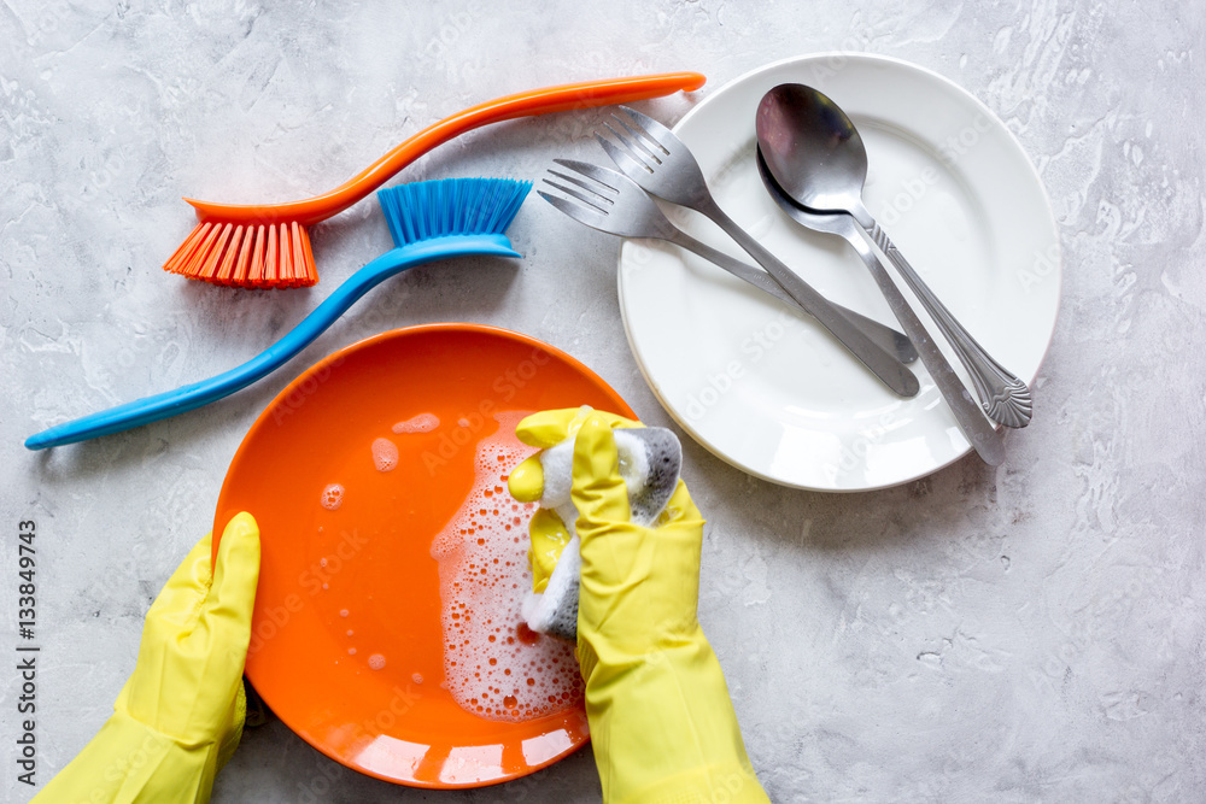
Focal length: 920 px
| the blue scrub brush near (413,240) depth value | 447 millimeters. |
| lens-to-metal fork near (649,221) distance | 431 millimeters. |
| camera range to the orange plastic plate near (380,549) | 433 millimeters. |
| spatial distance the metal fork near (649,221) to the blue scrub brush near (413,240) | 116 millimeters. |
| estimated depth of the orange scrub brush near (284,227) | 444 millimeters. |
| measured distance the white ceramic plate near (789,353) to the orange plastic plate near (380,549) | 217 millimeters. |
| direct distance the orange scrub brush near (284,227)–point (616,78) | 178 millimeters. |
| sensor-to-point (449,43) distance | 458 millimeters. |
